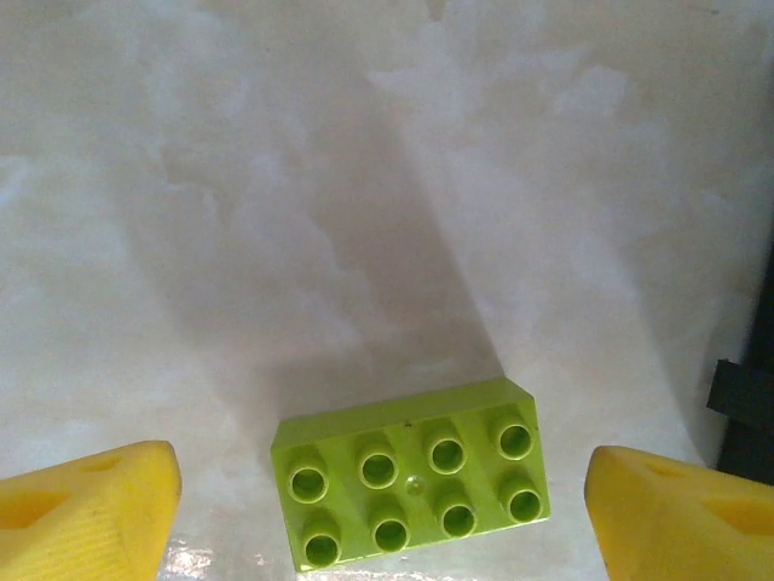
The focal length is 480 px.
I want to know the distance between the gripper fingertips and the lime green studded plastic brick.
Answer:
19 mm
